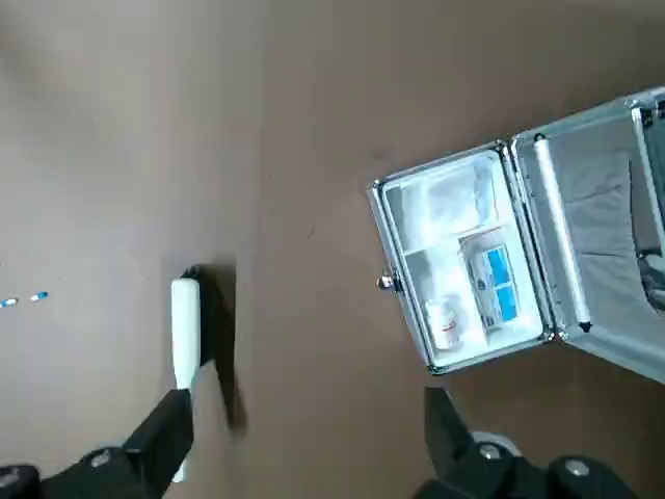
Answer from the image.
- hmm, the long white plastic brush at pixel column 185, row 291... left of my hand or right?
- left
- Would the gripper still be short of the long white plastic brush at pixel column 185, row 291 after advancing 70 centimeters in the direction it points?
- no
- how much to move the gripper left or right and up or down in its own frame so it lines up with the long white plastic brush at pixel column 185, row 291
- 19.2 centimeters left / 4.4 centimeters down
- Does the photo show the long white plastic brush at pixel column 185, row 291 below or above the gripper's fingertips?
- above
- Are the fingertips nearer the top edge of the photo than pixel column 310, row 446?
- yes
